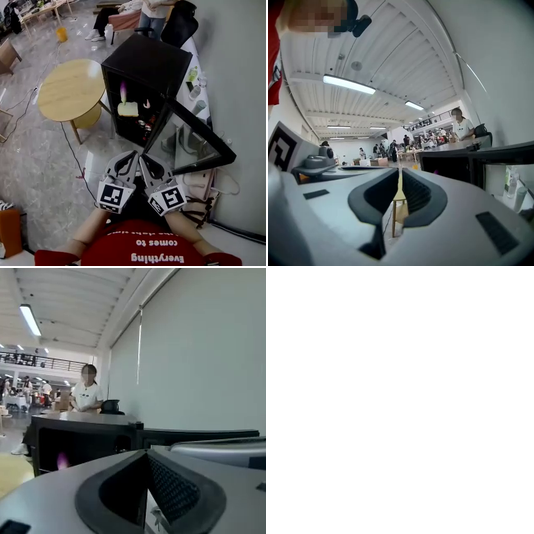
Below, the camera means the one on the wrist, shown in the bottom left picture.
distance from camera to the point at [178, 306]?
~935 mm
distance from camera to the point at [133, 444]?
~387 mm
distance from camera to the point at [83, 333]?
~3018 mm
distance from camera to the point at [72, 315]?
~2214 mm
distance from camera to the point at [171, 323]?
~1028 mm
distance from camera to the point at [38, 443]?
~370 mm
